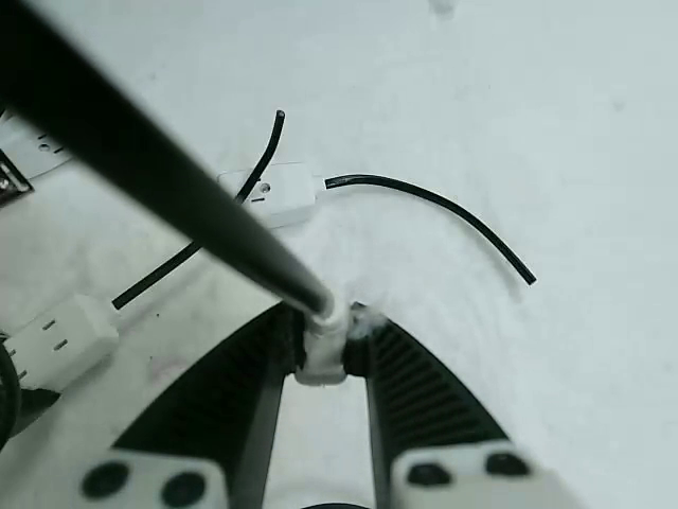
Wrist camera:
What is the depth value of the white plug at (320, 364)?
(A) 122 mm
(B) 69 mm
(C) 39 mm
A
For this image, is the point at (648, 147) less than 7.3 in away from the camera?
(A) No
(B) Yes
A
